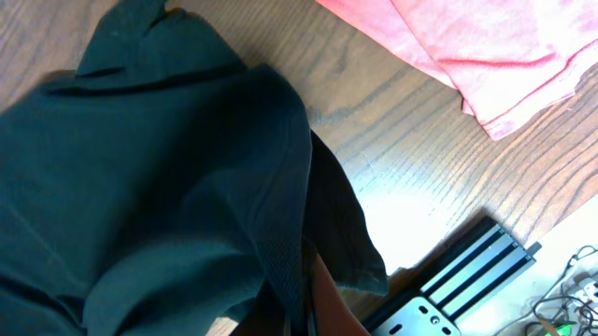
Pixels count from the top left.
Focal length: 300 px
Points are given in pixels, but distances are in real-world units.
The Euclidean distance from the point at [260, 98] to the point at [587, 178] measures 33.0 cm.
The point at [501, 122] lies at roughly 27.6 cm from the camera.
The 3D distance between the point at [585, 117] and the point at [352, 112] comes to 21.9 cm.
The photo places the point at [260, 98] at a depth of 28.2 cm.
In the real scene, the point at [529, 77] and the point at [469, 268] are separated by 18.7 cm, point to point.
The point at [587, 178] sits 29.6 cm from the camera.
Seen from the camera, the point at [352, 112] lies at a depth of 29.3 cm.
